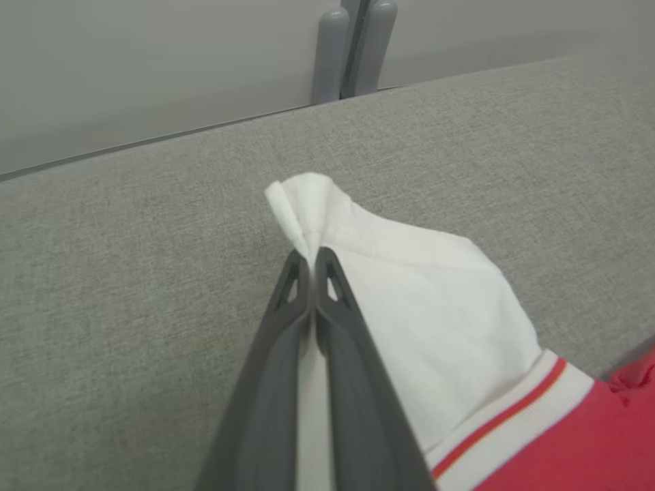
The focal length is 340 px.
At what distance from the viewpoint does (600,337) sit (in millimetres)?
148

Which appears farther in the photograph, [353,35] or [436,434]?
[353,35]

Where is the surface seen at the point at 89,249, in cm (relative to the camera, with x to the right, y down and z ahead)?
(-11.2, 0.2, 15.3)

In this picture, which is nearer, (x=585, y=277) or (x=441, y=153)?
(x=585, y=277)

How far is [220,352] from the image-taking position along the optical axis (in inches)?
5.38

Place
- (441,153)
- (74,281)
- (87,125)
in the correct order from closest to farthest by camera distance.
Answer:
(74,281) → (441,153) → (87,125)

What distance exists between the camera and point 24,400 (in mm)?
125

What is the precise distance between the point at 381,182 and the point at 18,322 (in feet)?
0.59

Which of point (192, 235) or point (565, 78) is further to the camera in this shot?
point (565, 78)

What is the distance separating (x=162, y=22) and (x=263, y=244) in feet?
1.13

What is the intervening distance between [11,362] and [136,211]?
8.1 centimetres

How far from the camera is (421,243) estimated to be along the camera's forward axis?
0.486 feet

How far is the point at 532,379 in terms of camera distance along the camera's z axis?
0.13 metres

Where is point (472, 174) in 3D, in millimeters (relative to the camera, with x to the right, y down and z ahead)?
(79, -39, 182)

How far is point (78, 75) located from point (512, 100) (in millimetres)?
452

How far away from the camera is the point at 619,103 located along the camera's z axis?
0.719 feet

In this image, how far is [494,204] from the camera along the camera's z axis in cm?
17.4

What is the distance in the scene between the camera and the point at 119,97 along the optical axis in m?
0.41

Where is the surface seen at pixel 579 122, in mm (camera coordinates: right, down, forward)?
(160, -78, 207)

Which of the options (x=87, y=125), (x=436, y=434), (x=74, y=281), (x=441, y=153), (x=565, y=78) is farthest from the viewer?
(x=87, y=125)

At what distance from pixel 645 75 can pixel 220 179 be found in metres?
0.32

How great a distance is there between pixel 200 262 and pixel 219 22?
13.65 inches

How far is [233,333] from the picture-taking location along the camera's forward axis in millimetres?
140
